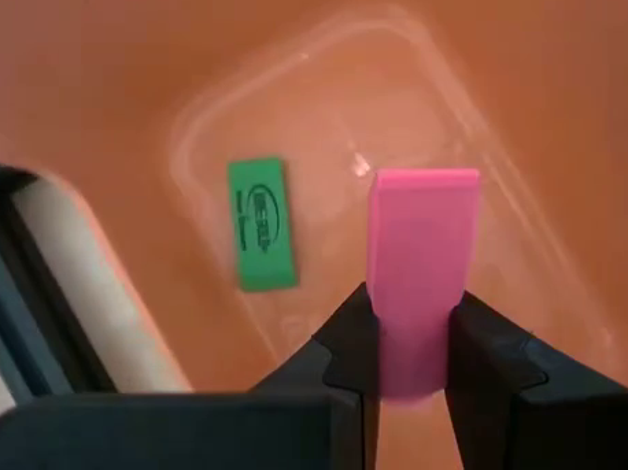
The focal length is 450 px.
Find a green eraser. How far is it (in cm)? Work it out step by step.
Pixel: (258, 193)
Edge pixels: (253, 161), (269, 288)
Apparent size = sqrt((269 - 253)^2 + (288 - 161)^2) = 128 px
Actual size: about 4.8 cm
Distance from the camera = focal length * actual size / apparent size = 450 * 4.8 / 128 = 16.9 cm
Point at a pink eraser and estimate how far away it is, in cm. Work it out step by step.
Pixel: (425, 200)
Edge pixels: (368, 279), (463, 286)
Apparent size = sqrt((463 - 368)^2 + (286 - 279)^2) = 95 px
Actual size: about 1.8 cm
Distance from the camera = focal length * actual size / apparent size = 450 * 1.8 / 95 = 8.5 cm
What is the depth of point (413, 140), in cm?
16.8
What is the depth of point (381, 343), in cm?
8.5
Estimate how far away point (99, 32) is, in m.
0.11
